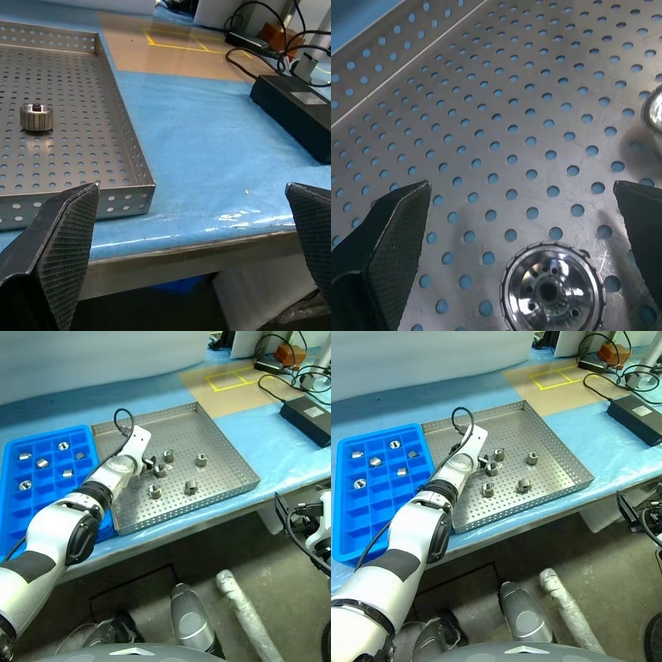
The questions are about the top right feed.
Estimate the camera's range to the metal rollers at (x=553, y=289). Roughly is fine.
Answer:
The camera sees the metal rollers at (x=553, y=289) at a depth of 5in.
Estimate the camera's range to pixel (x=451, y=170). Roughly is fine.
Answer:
The camera sees pixel (x=451, y=170) at a depth of 7in.
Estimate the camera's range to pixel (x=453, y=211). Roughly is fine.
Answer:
The camera sees pixel (x=453, y=211) at a depth of 6in.
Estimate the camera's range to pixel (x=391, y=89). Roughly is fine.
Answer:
The camera sees pixel (x=391, y=89) at a depth of 9in.
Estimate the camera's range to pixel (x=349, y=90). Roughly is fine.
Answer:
The camera sees pixel (x=349, y=90) at a depth of 8in.
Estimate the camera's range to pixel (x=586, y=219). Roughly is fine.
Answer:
The camera sees pixel (x=586, y=219) at a depth of 5in.
